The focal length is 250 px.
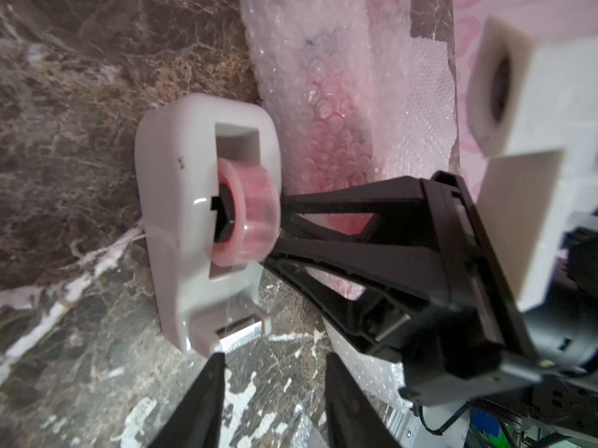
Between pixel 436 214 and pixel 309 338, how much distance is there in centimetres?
15.9

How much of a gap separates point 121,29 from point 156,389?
0.576 feet

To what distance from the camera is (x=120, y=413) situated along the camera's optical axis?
0.399 feet

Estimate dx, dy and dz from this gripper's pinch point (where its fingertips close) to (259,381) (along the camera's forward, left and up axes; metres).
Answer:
(0.096, 0.022, -0.063)

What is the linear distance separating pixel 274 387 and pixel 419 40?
1.387 feet

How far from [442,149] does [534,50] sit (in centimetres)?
42.0

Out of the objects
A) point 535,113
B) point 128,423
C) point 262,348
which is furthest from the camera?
point 262,348

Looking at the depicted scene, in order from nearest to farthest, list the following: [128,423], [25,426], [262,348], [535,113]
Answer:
[535,113] < [25,426] < [128,423] < [262,348]

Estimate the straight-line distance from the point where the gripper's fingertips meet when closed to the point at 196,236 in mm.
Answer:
57

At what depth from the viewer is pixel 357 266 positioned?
0.349 feet

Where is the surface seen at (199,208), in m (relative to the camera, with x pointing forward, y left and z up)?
(0.097, 0.040, 0.006)

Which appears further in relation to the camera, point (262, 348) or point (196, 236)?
point (262, 348)

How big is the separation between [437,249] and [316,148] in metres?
0.095

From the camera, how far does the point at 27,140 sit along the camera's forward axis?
0.090 meters

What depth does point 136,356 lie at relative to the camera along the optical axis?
125 mm

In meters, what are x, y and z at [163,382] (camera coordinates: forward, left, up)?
(0.137, 0.078, -0.085)

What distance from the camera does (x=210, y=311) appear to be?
4.80 inches

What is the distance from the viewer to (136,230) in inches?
4.77

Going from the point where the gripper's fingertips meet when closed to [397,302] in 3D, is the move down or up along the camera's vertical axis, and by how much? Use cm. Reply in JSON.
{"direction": "up", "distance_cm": 2.1}

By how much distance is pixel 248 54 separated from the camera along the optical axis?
0.162 metres

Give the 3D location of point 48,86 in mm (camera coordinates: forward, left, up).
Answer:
(93, 103, 53)

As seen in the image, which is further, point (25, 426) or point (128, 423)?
point (128, 423)

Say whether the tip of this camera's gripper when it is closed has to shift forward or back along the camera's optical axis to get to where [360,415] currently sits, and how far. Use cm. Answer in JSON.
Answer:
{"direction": "back", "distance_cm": 2.7}

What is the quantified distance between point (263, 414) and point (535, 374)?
0.584ft

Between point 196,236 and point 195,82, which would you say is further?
point 195,82

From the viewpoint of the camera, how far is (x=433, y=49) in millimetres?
383

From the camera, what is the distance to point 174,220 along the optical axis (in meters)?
0.099
